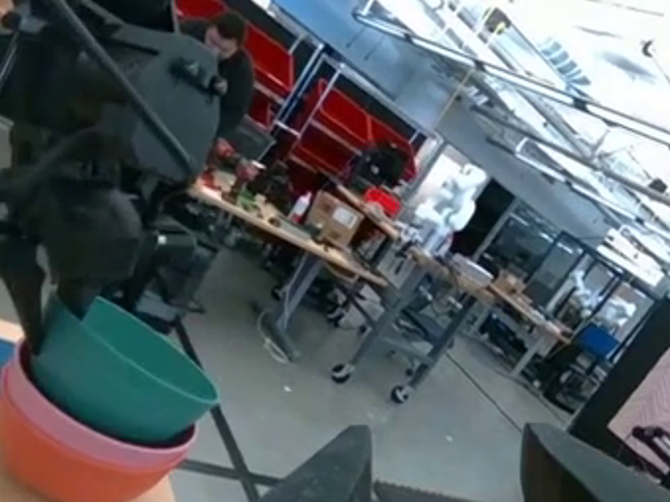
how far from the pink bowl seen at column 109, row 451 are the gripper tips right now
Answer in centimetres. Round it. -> 39 centimetres.
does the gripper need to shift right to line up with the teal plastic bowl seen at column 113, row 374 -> No.
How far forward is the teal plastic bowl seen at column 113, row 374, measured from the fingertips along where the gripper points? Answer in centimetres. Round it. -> 30 centimetres.
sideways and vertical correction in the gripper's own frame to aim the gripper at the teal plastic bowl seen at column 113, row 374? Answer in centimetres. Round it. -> Left by 19 centimetres; down by 12 centimetres.
